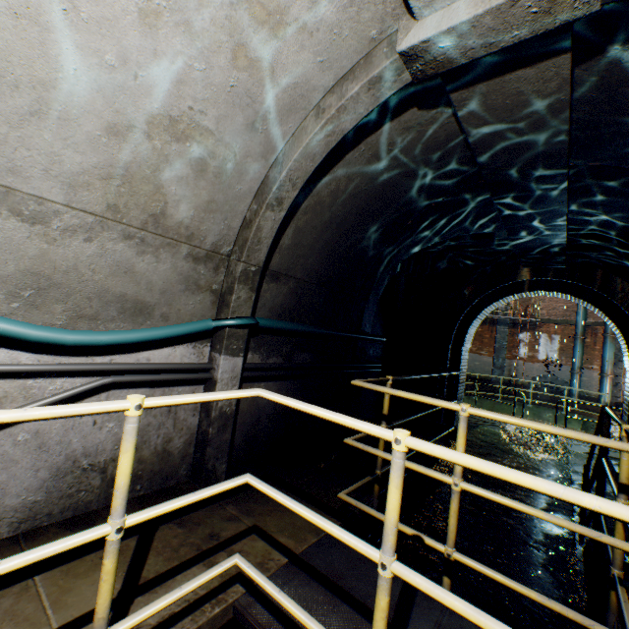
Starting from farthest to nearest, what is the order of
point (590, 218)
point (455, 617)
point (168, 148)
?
1. point (590, 218)
2. point (168, 148)
3. point (455, 617)

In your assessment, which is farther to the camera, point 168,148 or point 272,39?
point 168,148

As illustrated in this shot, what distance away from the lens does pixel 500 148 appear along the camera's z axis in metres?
3.28

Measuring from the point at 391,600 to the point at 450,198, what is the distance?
4.47 metres

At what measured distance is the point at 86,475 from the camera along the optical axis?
2430 mm

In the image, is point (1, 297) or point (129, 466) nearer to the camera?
point (129, 466)

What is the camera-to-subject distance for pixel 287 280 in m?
3.84

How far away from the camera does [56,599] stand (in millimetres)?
1710

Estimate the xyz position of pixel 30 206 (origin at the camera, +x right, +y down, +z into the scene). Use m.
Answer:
(-1.80, -0.68, 1.99)

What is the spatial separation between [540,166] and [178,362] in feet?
14.3

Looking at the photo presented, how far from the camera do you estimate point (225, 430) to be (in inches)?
124

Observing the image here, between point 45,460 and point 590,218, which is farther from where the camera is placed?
point 590,218

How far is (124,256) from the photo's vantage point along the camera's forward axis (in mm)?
2453

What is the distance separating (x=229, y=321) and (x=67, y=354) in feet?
4.04

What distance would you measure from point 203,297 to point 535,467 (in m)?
8.82

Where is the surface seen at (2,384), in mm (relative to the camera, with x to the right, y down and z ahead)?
(-2002, 451, 2018)

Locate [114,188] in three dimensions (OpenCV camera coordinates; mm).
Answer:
(-1443, -911, 2270)

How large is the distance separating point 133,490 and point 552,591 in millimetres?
4695

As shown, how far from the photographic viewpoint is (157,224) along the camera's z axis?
257 cm

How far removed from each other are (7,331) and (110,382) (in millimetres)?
722

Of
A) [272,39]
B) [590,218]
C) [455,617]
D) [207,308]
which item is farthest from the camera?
[590,218]

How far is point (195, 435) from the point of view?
3133mm

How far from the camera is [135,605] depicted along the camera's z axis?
173 cm
